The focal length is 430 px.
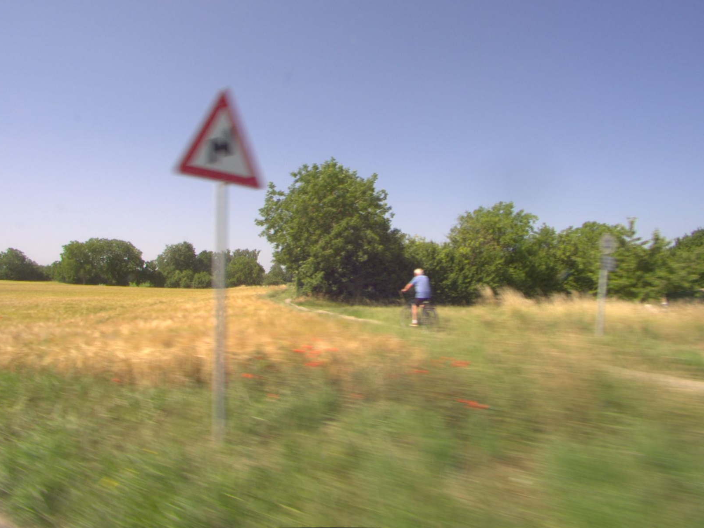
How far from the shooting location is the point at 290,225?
1211 inches

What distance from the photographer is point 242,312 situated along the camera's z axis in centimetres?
1313

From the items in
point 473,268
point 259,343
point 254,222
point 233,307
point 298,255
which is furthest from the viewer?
point 473,268

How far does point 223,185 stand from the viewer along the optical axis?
3.40 meters

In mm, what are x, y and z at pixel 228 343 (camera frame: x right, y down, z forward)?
(-1529, 952, 5257)

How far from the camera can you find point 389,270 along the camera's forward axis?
33871mm

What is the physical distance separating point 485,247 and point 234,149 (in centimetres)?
4164

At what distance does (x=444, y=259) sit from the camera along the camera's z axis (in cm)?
3700

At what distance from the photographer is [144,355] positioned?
18.6 ft

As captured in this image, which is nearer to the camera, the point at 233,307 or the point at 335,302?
the point at 233,307

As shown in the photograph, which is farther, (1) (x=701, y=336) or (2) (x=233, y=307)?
(2) (x=233, y=307)

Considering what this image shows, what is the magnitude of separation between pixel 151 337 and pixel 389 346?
3975 mm

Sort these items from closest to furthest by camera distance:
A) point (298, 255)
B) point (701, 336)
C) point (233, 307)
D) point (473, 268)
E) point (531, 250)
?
point (701, 336), point (233, 307), point (298, 255), point (473, 268), point (531, 250)

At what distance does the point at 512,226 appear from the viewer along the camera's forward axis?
41.4 metres

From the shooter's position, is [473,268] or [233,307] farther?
[473,268]

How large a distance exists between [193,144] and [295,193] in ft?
100

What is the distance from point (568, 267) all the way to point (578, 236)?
7.30 metres

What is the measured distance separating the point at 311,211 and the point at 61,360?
80.6 feet

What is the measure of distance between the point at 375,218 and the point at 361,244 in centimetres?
477

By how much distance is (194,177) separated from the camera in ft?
10.3

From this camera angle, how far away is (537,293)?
135ft

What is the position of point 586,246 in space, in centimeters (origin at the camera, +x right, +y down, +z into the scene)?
(2567, -185, 4916)

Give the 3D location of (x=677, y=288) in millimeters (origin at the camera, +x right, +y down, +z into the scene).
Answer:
(14285, 1036, 19854)
